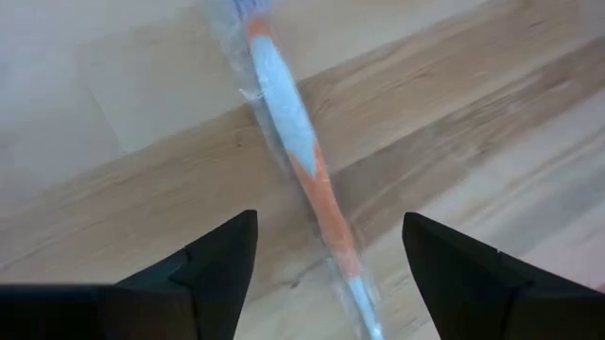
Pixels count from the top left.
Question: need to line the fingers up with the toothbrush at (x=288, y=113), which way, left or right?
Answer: It's left for the toothbrush at (x=288, y=113).

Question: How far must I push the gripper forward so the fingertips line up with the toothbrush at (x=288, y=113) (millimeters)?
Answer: I'd say 39 mm.

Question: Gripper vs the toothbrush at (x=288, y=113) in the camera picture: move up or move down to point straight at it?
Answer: Needs to go up.

